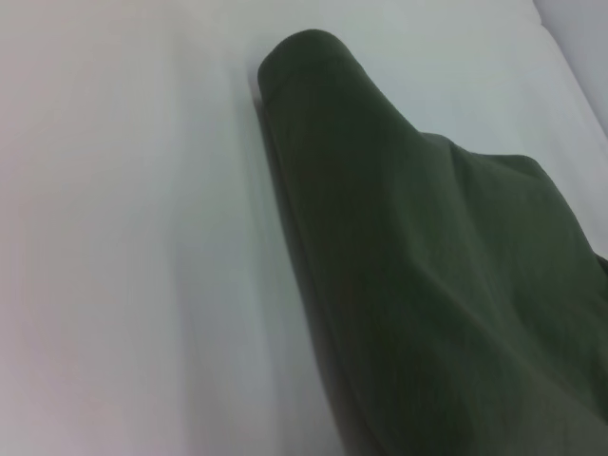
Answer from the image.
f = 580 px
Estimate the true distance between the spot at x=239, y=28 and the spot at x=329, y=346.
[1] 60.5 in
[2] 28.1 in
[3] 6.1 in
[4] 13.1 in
3

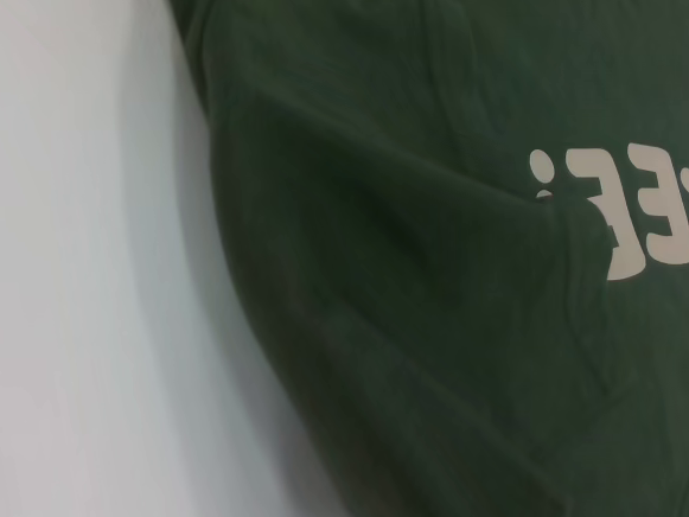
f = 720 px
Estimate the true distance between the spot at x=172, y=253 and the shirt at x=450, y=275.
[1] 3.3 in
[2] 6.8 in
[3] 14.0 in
1

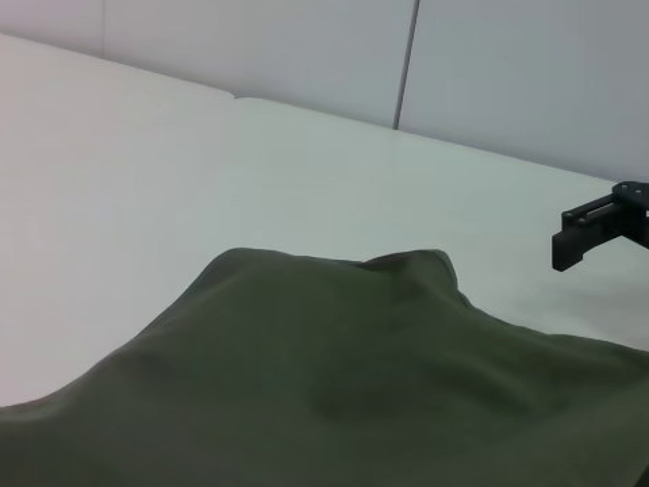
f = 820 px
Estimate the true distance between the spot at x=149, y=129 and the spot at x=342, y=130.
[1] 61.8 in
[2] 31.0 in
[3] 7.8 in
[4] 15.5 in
3

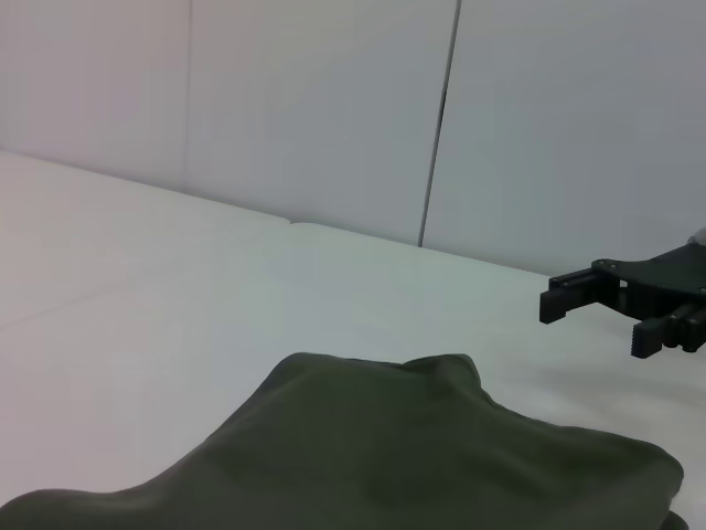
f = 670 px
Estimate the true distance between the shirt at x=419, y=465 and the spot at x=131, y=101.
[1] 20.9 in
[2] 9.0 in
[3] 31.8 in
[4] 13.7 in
3

